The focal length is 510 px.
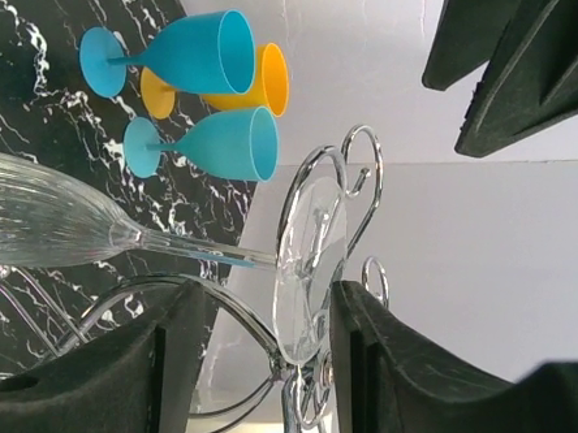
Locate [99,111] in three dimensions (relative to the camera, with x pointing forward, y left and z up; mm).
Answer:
(564, 208, 116)

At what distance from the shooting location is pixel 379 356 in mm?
83

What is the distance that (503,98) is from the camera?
0.194 metres

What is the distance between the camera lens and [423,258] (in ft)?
2.744

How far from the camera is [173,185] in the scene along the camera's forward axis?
708mm

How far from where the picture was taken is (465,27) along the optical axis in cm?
27.2

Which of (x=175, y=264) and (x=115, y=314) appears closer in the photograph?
(x=115, y=314)

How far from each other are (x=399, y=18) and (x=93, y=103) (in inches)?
16.51

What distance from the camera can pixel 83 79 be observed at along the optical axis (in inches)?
21.24

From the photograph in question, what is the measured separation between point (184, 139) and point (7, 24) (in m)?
0.208

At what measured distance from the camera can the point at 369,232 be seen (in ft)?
2.922

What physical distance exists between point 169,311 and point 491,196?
84.1 centimetres

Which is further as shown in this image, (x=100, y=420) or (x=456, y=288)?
(x=456, y=288)

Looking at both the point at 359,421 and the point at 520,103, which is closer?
the point at 359,421

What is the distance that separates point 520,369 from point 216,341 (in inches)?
18.12

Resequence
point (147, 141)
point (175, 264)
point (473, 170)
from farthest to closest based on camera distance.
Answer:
point (473, 170)
point (175, 264)
point (147, 141)

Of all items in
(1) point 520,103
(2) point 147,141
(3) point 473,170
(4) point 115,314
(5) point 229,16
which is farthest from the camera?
(3) point 473,170

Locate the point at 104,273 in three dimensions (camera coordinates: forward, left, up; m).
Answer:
(0.577, 0.208, -0.065)

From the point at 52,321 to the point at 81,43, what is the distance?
0.940 feet

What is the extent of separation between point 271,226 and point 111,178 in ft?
1.316

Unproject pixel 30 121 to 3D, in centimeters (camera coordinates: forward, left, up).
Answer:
(47.5, 24.0, 8.8)

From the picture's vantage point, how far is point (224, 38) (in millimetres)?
524

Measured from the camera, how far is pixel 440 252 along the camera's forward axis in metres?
0.834
